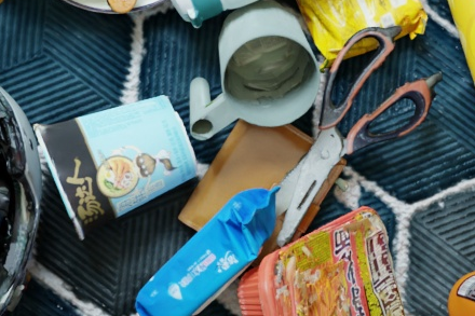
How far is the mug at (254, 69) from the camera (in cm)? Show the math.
Opposite edges: (262, 0), (262, 126)
True size ≈ 11.2 cm
Apparent size = 126 - 0 = 126 px
Focal length ≈ 990 px
Depth = focal length * true size / apparent size = 990 * 11.2 / 126 = 88.0 cm
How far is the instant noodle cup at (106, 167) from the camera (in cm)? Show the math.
Opposite edges: (54, 184), (186, 129)
True size ≈ 12.6 cm
Apparent size = sqrt((186 - 54)^2 + (184 - 129)^2) = 143 px
Depth = focal length * true size / apparent size = 990 * 12.6 / 143 = 87.2 cm
